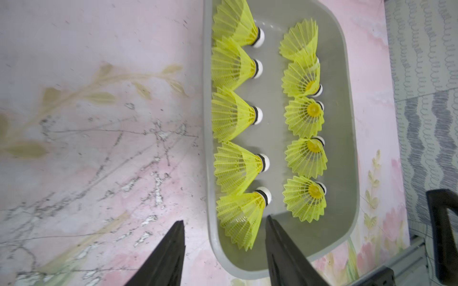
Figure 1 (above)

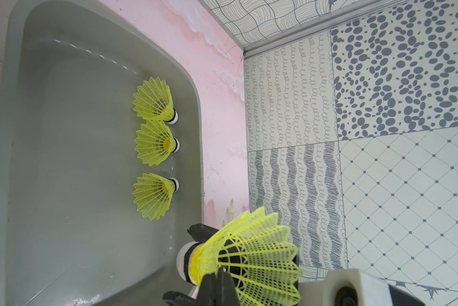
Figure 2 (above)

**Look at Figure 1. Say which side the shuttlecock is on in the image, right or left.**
right

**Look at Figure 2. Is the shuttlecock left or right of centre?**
left

